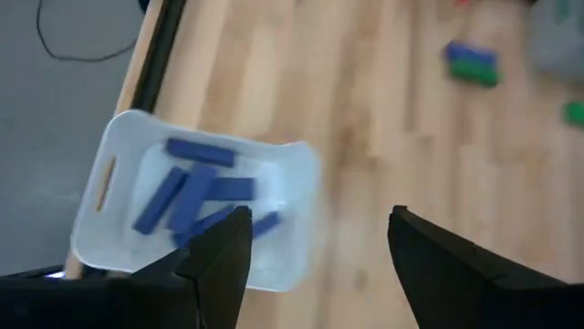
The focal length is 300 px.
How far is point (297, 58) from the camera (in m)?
0.40
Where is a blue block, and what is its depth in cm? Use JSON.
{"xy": [171, 185], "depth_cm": 30.6}
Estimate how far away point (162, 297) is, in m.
0.05
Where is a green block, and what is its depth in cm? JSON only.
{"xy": [467, 69], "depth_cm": 41.9}
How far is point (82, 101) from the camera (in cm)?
116.2
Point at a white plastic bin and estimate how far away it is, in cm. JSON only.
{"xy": [110, 247], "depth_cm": 26.3}
